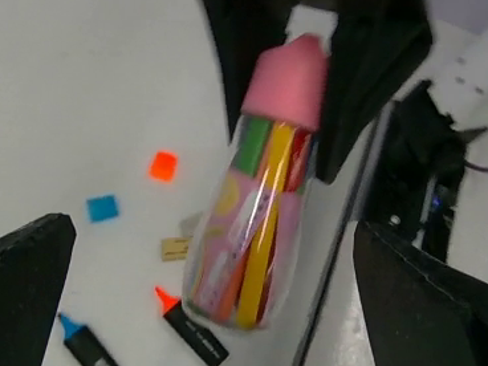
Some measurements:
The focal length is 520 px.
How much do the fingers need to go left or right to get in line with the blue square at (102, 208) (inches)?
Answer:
5.3 inches to the left.
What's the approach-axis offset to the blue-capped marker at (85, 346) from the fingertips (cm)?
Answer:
10.1 centimetres.
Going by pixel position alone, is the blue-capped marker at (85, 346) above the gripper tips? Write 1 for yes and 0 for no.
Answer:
0.
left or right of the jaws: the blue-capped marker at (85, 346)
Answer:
Left.
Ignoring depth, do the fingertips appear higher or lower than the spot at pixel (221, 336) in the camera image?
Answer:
Higher.
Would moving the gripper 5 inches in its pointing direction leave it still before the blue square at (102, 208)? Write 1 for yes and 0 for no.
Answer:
1
